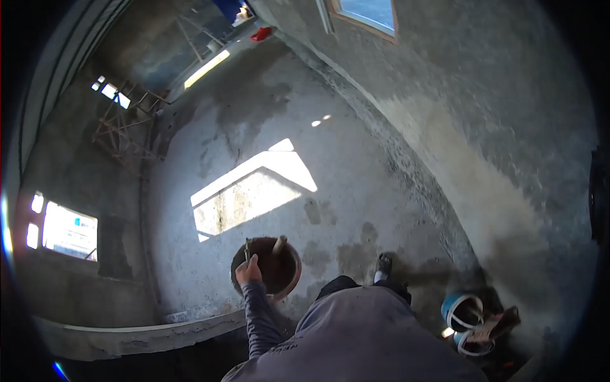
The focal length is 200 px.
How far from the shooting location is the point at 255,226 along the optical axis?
6.050 feet

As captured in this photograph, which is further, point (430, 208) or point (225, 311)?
point (225, 311)

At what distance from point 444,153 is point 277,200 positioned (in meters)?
1.484

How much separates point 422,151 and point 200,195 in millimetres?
2419

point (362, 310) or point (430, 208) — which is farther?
point (430, 208)

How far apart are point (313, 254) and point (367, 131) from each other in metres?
1.218

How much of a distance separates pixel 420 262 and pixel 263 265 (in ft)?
3.854

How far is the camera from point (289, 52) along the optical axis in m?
2.301

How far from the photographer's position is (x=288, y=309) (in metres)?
1.508

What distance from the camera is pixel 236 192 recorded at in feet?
6.803

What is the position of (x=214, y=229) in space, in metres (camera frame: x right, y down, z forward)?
(-1.037, 0.402, 2.048)

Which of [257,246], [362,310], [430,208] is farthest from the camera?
[430,208]

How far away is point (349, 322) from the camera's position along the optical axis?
301 mm

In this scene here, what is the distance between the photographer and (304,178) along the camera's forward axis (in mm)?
1790

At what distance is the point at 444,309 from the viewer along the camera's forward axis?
39.13 inches

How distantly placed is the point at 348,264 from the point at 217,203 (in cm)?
156.6

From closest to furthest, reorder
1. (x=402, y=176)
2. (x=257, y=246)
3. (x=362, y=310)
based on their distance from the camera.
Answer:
(x=362, y=310), (x=257, y=246), (x=402, y=176)

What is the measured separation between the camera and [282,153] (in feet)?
6.559

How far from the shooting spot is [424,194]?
4.545 ft

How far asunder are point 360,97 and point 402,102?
73.1 centimetres

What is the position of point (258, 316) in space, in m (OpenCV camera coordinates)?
(-0.124, 0.322, 0.435)

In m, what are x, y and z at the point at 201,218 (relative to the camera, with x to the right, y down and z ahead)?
(-1.279, 0.298, 2.170)
